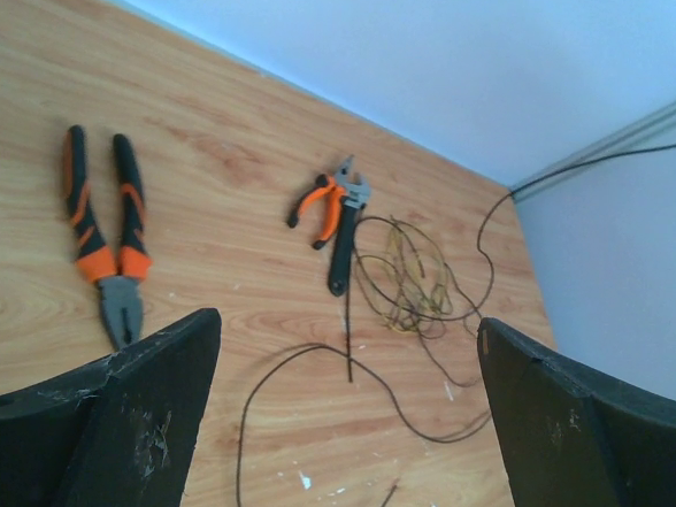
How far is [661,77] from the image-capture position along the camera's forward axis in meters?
0.739

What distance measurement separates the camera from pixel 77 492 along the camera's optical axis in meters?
0.073

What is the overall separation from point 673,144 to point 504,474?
0.682 m

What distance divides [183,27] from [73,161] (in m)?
0.254

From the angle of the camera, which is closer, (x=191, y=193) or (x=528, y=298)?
(x=191, y=193)

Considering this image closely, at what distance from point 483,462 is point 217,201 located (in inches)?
18.46

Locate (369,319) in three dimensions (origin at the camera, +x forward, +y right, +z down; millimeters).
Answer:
(540, 38, 79)

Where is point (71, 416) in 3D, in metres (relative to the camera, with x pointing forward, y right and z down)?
(0.071, -0.043, 0.026)

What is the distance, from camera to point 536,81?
2.302 ft

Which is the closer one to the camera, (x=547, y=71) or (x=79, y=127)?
(x=79, y=127)

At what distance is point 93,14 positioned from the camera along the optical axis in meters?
0.446

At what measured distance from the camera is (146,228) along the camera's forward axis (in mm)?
398

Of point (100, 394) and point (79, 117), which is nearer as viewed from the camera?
point (100, 394)

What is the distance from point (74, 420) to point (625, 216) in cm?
100.1

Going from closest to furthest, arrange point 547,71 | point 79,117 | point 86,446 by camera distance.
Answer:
point 86,446, point 79,117, point 547,71

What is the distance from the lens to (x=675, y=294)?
2.557 feet

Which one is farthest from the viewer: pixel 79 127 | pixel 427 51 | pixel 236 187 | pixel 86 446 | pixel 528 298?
pixel 528 298

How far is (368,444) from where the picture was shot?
466 mm

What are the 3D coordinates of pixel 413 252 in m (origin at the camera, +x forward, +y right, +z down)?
(0.651, 0.109, -0.001)

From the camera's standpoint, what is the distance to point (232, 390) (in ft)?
1.289

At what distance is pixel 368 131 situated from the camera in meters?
0.693

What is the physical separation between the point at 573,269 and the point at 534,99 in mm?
381

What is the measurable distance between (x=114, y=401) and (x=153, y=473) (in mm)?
27
